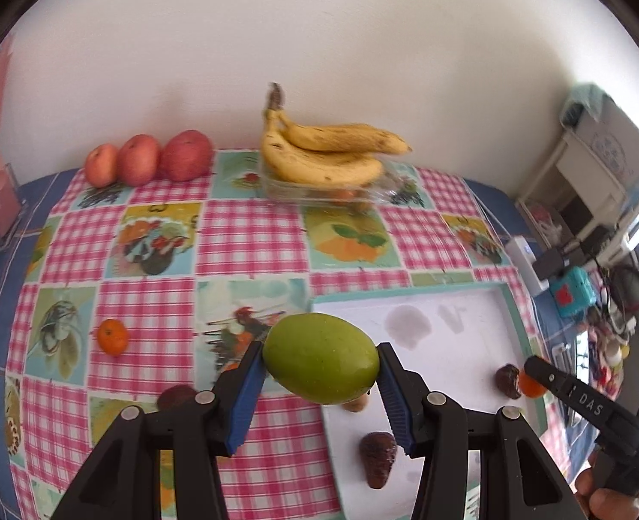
Question: How much farther from the viewer is point x=508, y=144 than point x=249, y=406?
a) 92 millimeters
b) 147 millimeters
c) 237 millimeters
d) 380 millimeters
Answer: d

Question: How much farther from the viewer is point x=406, y=114 than point x=250, y=277?
a) 132 millimeters
b) 78 millimeters
c) 46 millimeters
d) 27 millimeters
Answer: a

Question: Let me know the depth of point x=494, y=310.
a) 116 millimeters
b) 517 millimeters
c) 314 millimeters
d) 191 millimeters
Answer: c

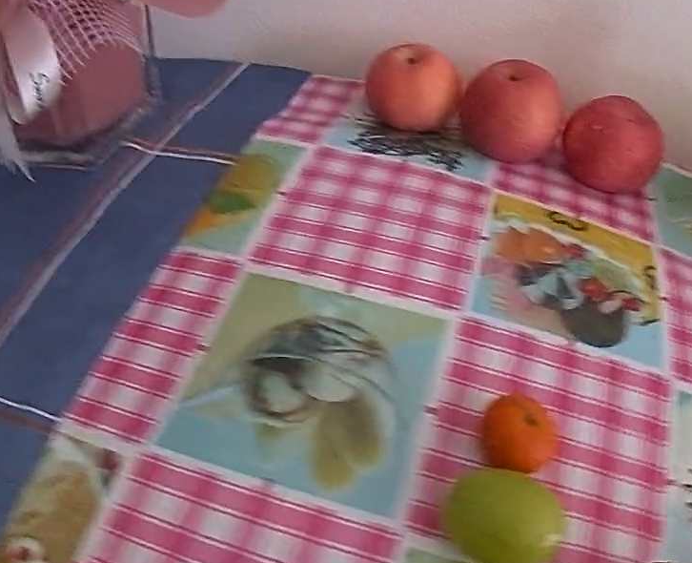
Question: How much farther from the viewer is point x=356, y=92 than point x=369, y=141?
a) 31 millimeters
b) 66 millimeters
c) 143 millimeters
Answer: b

Question: Let me know the depth of point x=207, y=335.
a) 295 millimeters
b) 547 millimeters
Answer: a

